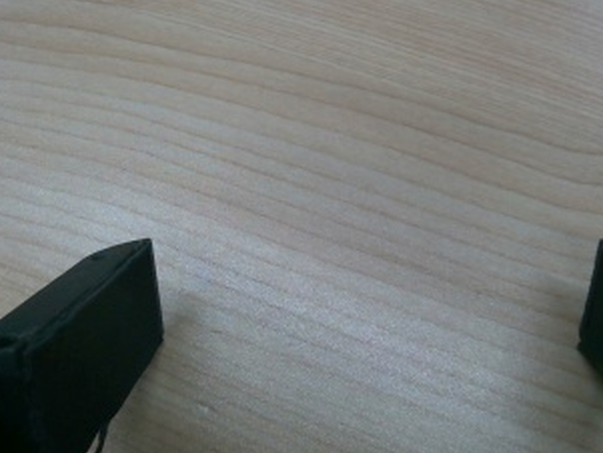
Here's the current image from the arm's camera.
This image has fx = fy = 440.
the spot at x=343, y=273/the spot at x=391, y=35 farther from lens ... the spot at x=391, y=35
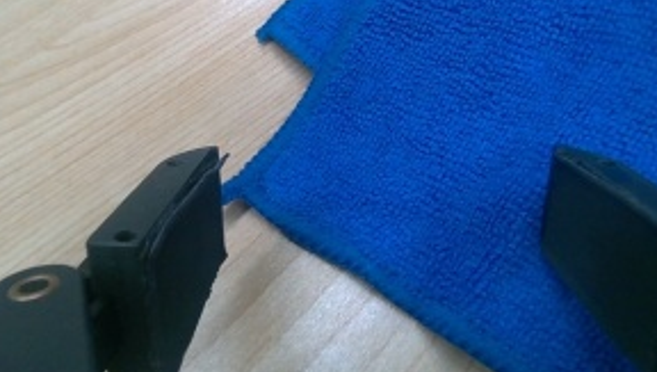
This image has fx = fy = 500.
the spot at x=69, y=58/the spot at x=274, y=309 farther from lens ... the spot at x=69, y=58
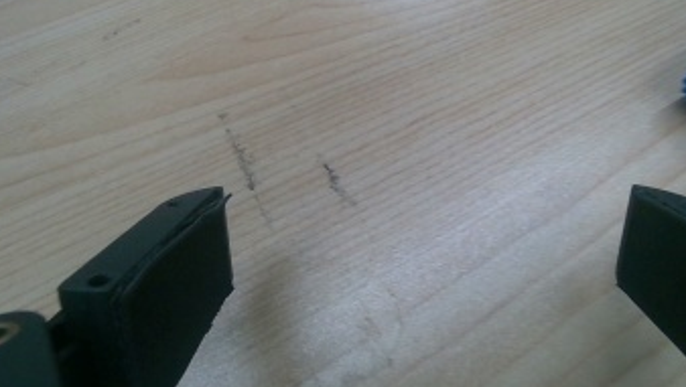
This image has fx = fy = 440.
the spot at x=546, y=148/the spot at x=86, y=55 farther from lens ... the spot at x=86, y=55
